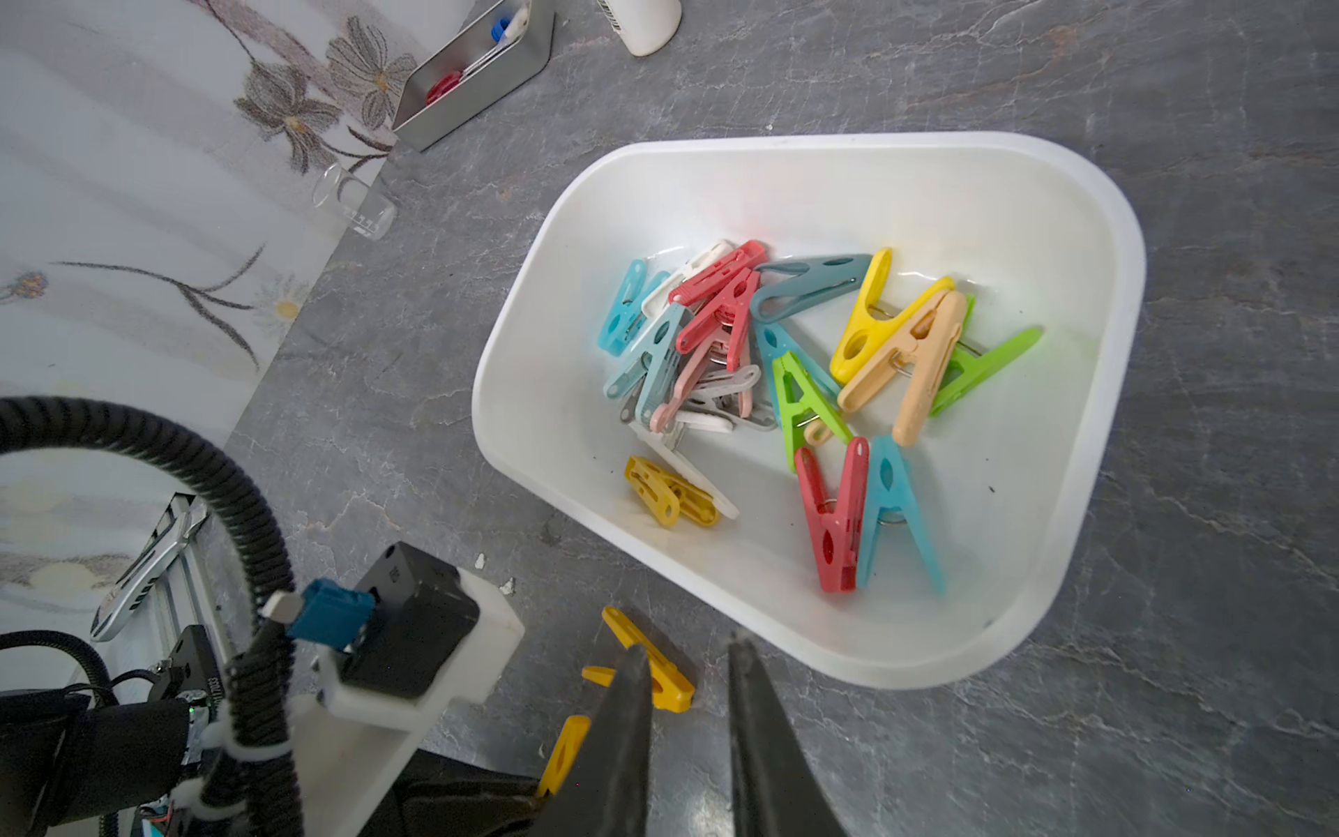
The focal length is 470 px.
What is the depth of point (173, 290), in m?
0.51
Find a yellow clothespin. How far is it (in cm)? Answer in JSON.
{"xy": [671, 498], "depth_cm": 21.1}
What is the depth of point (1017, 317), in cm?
18.7
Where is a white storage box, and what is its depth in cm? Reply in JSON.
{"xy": [992, 210], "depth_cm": 16.5}
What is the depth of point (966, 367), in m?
0.18
